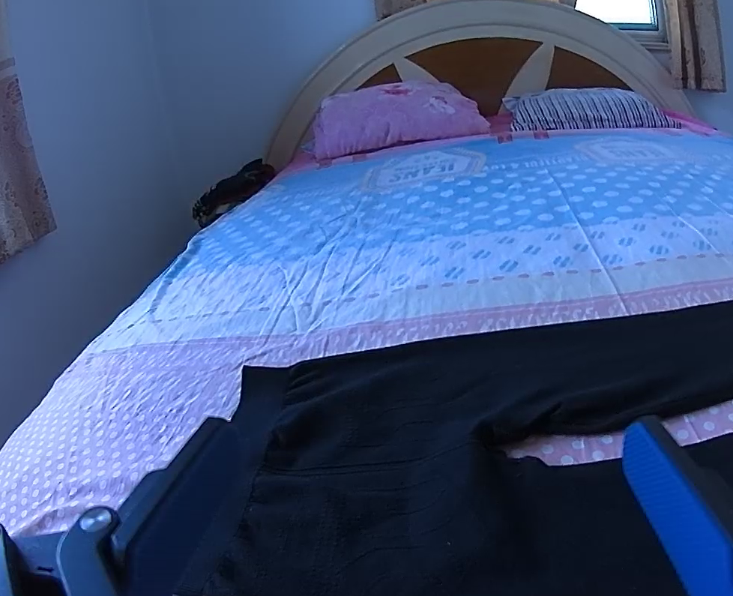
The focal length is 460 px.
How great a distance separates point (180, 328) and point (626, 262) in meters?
0.625

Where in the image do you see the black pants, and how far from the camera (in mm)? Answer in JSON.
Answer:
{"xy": [480, 498], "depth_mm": 273}

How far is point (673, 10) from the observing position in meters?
1.306

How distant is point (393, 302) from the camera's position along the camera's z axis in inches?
22.32

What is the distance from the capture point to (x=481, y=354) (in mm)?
432

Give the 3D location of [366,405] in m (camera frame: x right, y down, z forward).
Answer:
(-0.001, 0.095, 0.399)

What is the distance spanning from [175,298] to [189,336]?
0.156 metres

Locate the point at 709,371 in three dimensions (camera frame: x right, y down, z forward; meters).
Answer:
(0.296, 0.067, 0.314)

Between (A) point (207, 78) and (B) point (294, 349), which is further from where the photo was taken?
(A) point (207, 78)

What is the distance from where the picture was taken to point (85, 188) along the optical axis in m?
1.407

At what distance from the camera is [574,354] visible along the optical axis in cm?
39.6

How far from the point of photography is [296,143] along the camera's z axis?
1.923 metres

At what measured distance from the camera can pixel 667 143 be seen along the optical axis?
3.460ft

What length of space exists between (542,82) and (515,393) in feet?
5.510

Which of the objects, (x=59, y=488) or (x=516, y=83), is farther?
(x=516, y=83)

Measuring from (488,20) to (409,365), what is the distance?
1660mm

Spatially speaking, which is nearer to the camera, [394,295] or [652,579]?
[652,579]

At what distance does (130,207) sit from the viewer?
1654 millimetres

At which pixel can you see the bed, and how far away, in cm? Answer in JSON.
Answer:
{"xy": [518, 244], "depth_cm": 63.5}
